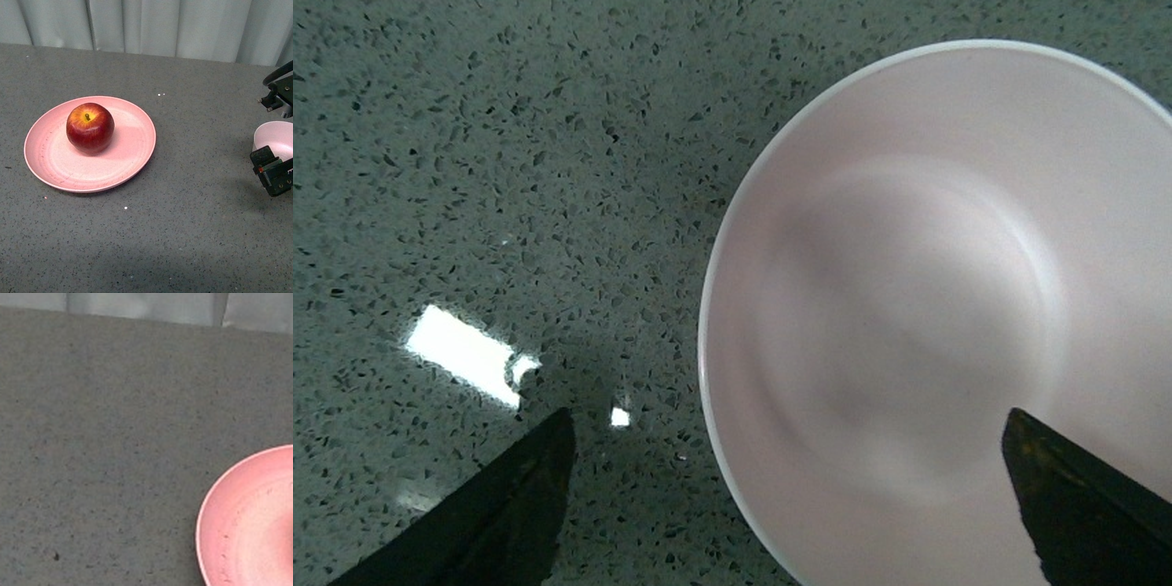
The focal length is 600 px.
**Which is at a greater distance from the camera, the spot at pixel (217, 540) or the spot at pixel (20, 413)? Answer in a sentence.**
Of the pair the spot at pixel (217, 540) and the spot at pixel (20, 413), the one farther out is the spot at pixel (20, 413).

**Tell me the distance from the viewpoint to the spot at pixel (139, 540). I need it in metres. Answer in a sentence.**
Relative to the camera, the spot at pixel (139, 540) sits at a depth of 0.466 m.

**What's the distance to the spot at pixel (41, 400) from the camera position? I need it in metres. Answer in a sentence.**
The spot at pixel (41, 400) sits 0.608 m from the camera.

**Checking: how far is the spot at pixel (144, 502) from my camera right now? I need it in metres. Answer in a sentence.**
The depth of the spot at pixel (144, 502) is 0.498 m.

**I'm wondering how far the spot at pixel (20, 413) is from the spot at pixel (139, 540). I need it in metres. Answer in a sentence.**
The vector from the spot at pixel (139, 540) to the spot at pixel (20, 413) has a length of 0.198 m.

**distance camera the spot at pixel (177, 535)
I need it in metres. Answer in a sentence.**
Relative to the camera, the spot at pixel (177, 535) sits at a depth of 0.471 m.

